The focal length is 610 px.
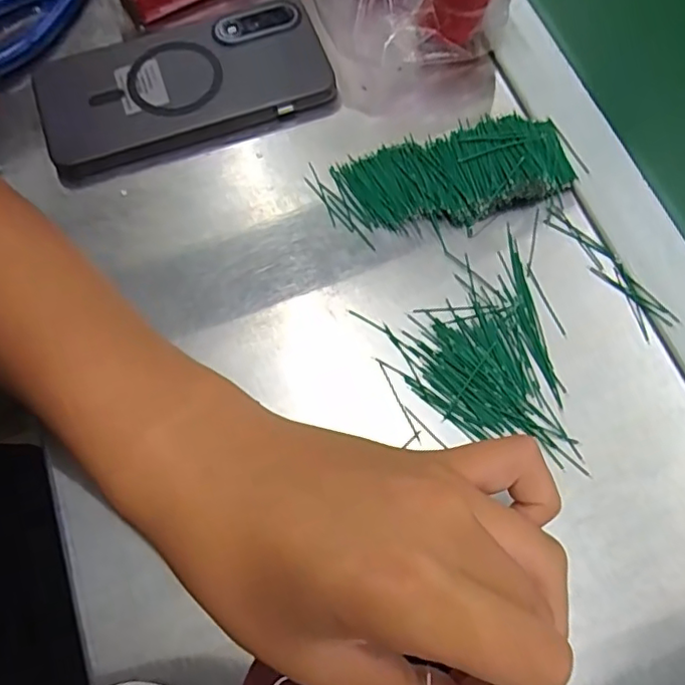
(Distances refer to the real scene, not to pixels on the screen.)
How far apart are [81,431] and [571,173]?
10.84 inches

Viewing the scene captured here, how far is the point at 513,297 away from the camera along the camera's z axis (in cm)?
31.0

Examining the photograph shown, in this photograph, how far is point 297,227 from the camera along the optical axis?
0.34 m

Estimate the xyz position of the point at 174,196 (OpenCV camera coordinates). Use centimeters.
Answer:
(-9.1, -7.9, 35.5)

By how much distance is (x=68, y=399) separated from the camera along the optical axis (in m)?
0.22

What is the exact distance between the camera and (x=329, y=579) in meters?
0.16

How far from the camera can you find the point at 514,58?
381 mm

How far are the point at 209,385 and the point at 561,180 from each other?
0.736 feet

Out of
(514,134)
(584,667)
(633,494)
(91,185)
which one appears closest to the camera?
(584,667)

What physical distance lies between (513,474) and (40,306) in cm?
18.4

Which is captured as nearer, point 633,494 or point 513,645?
point 513,645

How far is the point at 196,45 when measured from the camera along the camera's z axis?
0.39 m

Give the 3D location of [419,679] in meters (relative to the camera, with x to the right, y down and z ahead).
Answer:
(0.025, 0.112, 0.193)

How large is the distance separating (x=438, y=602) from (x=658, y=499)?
158mm

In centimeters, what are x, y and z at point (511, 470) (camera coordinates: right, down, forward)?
(6.0, 4.5, 20.8)

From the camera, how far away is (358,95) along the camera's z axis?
0.38 m

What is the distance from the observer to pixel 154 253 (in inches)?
13.42

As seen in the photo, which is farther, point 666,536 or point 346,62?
point 346,62

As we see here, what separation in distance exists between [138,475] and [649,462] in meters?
0.22

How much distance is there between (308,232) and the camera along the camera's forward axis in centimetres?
34.0

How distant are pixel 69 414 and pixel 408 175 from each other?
21.3cm

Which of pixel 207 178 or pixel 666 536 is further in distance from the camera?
pixel 207 178

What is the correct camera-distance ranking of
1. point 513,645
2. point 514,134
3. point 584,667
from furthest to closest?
1. point 514,134
2. point 584,667
3. point 513,645
